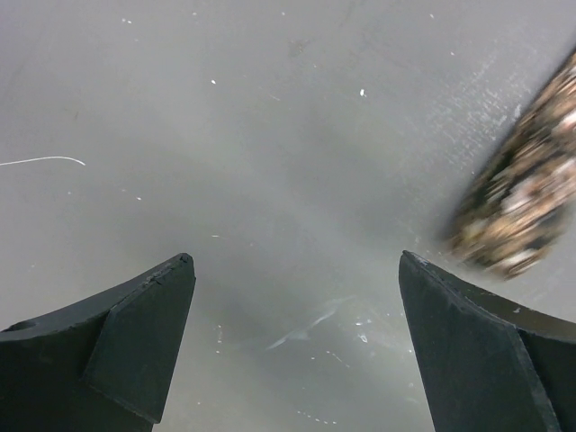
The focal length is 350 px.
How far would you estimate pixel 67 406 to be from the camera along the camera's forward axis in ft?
0.230

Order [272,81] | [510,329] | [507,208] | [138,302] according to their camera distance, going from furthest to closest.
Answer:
[272,81], [507,208], [138,302], [510,329]

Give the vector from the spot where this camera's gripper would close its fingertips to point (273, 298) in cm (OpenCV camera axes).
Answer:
(-1.5, 4.0, 10.5)

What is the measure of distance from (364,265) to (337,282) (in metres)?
0.022

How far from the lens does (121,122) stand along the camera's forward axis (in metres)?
0.271

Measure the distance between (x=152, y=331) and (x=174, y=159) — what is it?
18.1 centimetres

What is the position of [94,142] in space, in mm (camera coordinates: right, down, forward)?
(-157, -59, 277)

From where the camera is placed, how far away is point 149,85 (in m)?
0.265

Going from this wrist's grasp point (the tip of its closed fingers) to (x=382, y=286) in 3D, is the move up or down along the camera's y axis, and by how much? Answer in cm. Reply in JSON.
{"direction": "down", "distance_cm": 2.8}

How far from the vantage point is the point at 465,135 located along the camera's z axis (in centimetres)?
22.3

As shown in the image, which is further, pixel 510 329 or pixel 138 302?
pixel 138 302

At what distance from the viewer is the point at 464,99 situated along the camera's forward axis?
0.222 meters

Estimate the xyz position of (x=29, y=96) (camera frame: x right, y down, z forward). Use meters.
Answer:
(-0.218, -0.099, 0.287)

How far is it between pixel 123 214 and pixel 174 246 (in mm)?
49

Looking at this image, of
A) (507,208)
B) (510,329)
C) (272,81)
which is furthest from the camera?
(272,81)

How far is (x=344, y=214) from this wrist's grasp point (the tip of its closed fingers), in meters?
0.100

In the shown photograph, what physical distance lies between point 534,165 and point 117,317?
0.238 metres

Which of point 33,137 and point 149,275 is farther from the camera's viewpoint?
point 33,137

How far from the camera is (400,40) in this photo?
228mm

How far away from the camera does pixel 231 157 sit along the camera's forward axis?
25.5 cm

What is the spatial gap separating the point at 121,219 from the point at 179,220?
0.166 feet

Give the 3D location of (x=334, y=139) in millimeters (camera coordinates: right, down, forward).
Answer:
(28, -52, 240)

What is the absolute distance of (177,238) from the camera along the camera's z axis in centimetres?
26.7

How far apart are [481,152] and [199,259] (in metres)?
0.208

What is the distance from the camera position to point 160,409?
11.5 cm

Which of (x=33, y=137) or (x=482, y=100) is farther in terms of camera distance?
(x=33, y=137)

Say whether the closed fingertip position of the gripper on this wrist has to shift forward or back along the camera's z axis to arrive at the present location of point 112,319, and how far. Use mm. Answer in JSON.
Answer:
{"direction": "back", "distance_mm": 64}
